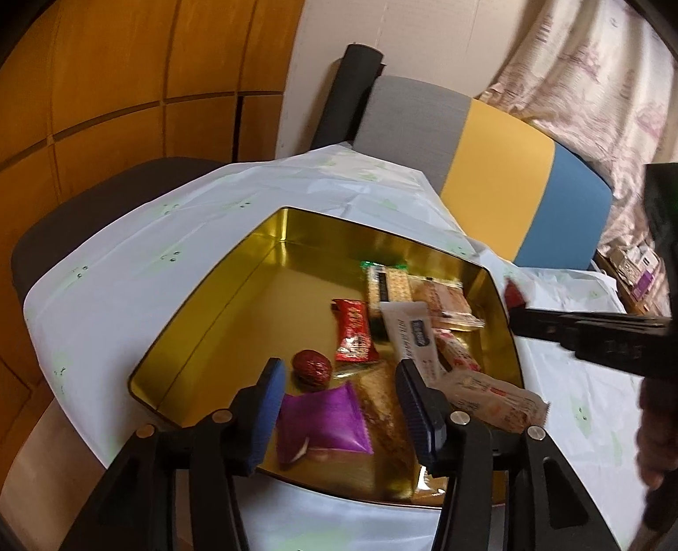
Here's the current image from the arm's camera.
* **d_depth(the spot at x=191, y=82, the spot at x=436, y=372):** 431 mm
* **d_depth(the spot at x=548, y=150, the spot at x=176, y=413):** 555 mm
* **d_depth(the spot at x=255, y=264, the spot at x=156, y=321):** 78 mm
* **camera range to the spot at x=419, y=512:** 127 mm
* **the spot at x=436, y=372 ↔ the spot at x=156, y=321 distance:** 253 mm
